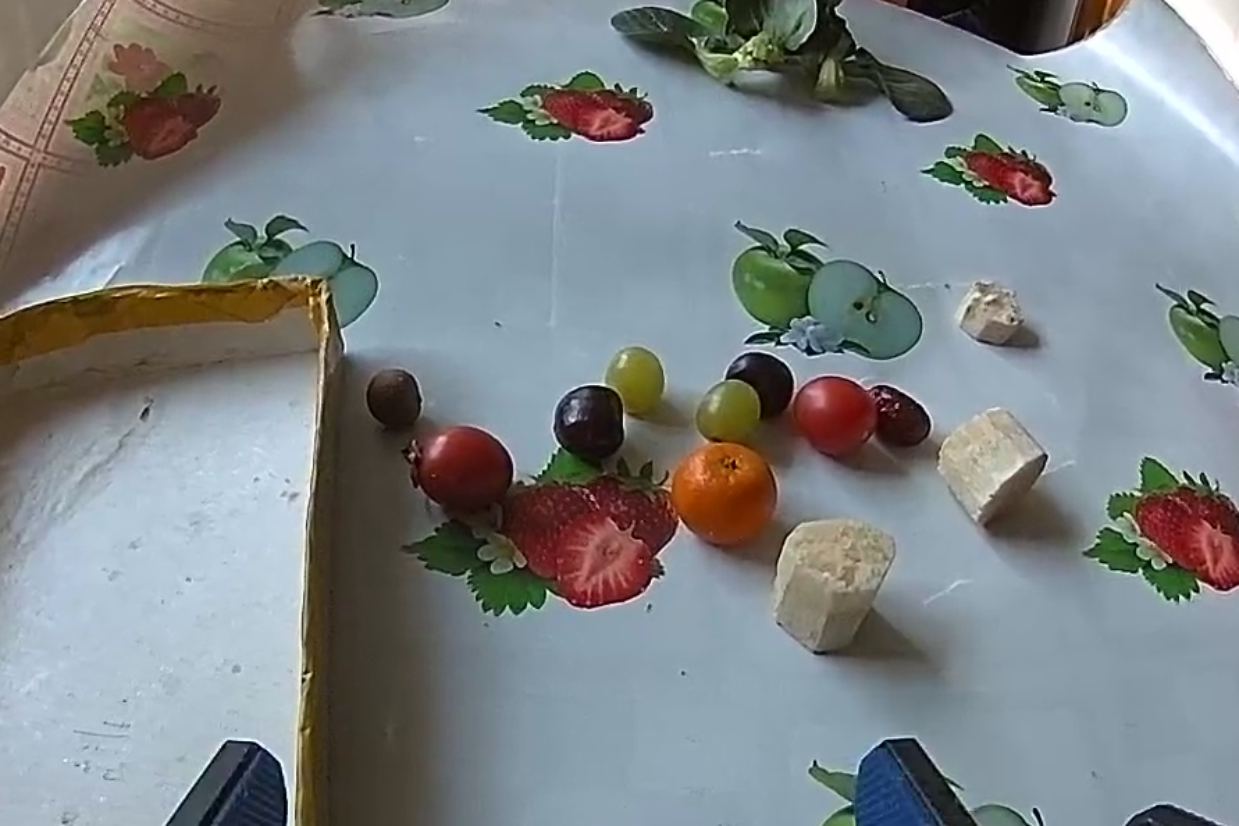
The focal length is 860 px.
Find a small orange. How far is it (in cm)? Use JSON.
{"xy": [722, 483], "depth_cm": 27.9}
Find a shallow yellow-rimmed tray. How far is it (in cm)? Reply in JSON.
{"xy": [96, 458], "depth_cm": 31.6}
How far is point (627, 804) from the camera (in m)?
0.23
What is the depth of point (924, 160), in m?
0.44
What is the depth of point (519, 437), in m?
0.33
